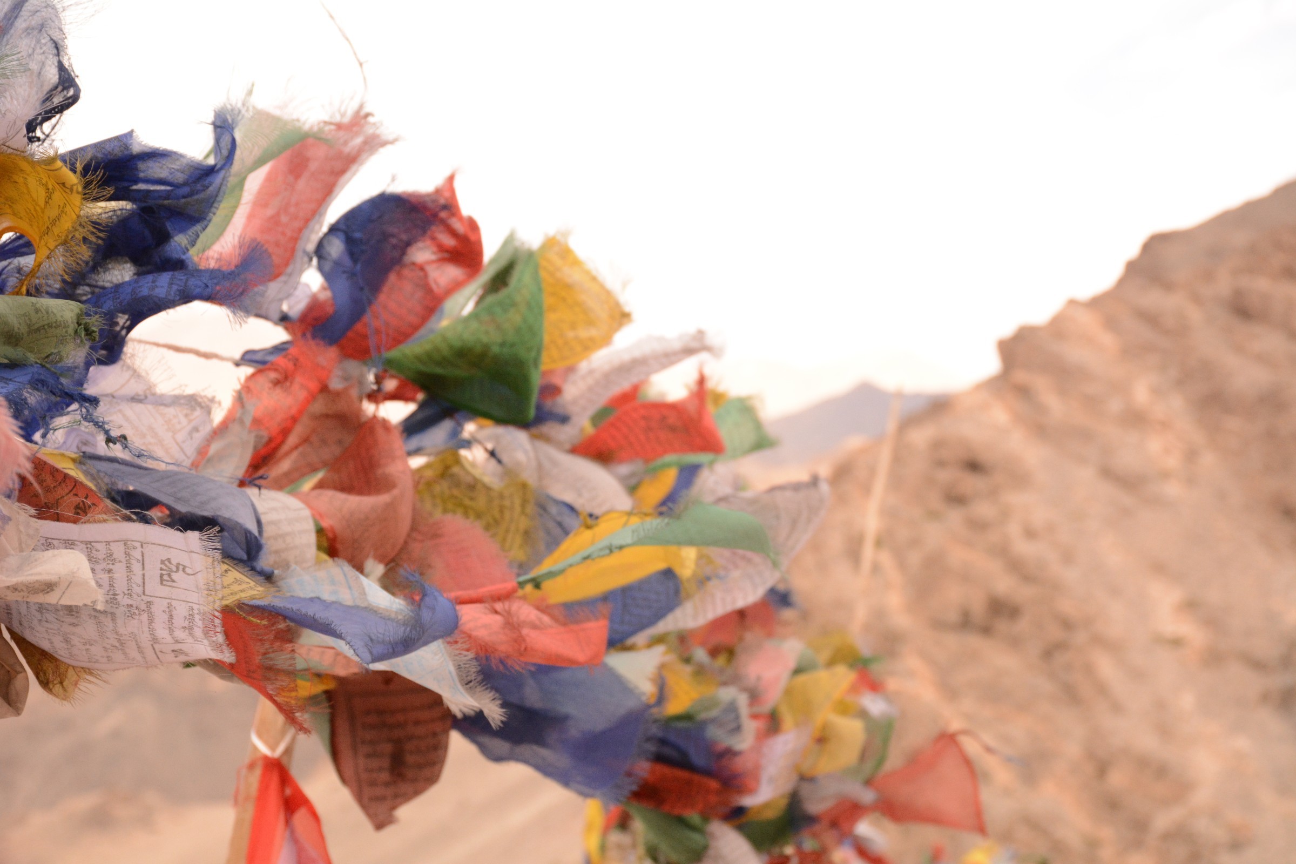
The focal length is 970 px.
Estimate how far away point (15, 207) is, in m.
0.64
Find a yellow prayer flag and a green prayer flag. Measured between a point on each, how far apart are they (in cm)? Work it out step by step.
Yellow prayer flag: at (574, 307), depth ≈ 90.6 cm
Green prayer flag: at (677, 533), depth ≈ 73.6 cm
Offset across the image ≈ 21.3 cm
Depth offset = 90.6 − 73.6 = 17.0 cm
Distance = √(offset across the image² + depth offset²) = √(21.3² + 17.0²) = 27.3 cm
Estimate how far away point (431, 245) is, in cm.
82.4
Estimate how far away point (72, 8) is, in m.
0.65
